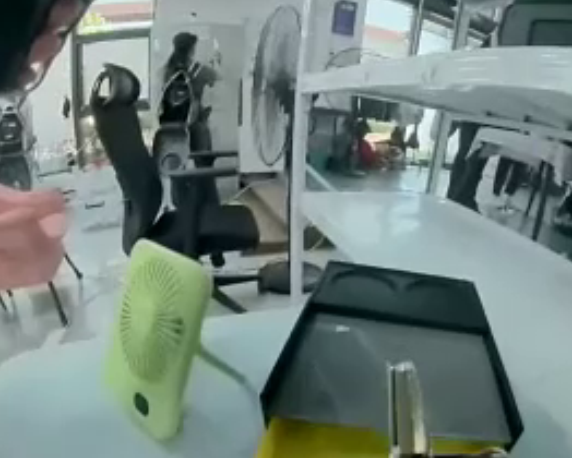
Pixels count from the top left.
In this image, the depth of the small green fan seen at 158,339 is roughly 29.4 cm.
Of pixel 339,193 and pixel 529,73, the one with the larger depth is pixel 339,193.
Comparing pixel 494,245 with pixel 306,350, the nearer to the camera is pixel 306,350.
Pixel 378,208 and pixel 348,295 differ in depth, and the closer of them is pixel 348,295.
Measured from the camera, the black box seen at 391,347 is 29.6 cm away.
The 3D distance between the black box seen at 391,347 and the small green fan seen at 158,339 comes to 22.2 cm.
The estimated depth of pixel 538,88 from the camera is 29.4 cm.
Pixel 538,88 lies at a distance from pixel 378,208 of about 77.2 cm.
